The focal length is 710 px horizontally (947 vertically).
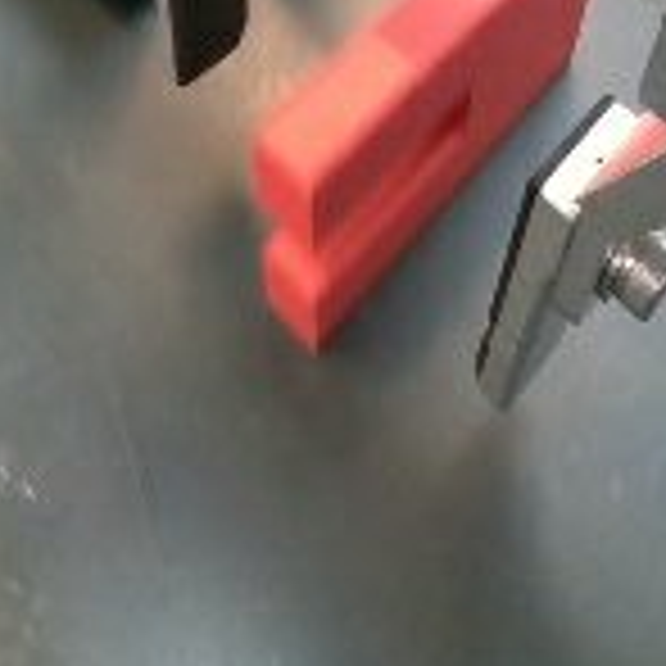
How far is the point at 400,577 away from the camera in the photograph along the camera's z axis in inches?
5.34

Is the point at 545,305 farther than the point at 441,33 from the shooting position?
No

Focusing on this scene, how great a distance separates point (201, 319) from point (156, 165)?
0.040 metres

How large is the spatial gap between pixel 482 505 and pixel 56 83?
0.473ft

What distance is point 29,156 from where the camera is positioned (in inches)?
7.25

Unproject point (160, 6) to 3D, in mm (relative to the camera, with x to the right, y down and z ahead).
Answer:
(-38, -55, 155)

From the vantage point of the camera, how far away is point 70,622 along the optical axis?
13.2 cm

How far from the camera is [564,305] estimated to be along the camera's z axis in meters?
0.112

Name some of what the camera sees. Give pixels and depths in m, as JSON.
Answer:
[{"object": "dark desk", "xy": [52, 654], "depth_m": 0.129}]

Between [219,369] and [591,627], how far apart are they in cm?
8.3

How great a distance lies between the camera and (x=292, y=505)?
142 millimetres

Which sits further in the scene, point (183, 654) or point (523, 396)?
point (523, 396)

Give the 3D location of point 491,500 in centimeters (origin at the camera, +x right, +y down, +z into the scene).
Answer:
(3.1, 2.5, 14.2)

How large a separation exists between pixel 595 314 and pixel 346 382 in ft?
0.188

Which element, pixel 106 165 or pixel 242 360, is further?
pixel 106 165

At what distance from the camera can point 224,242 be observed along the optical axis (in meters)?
0.171

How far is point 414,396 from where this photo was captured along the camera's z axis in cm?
15.3

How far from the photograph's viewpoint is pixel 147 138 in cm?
18.7
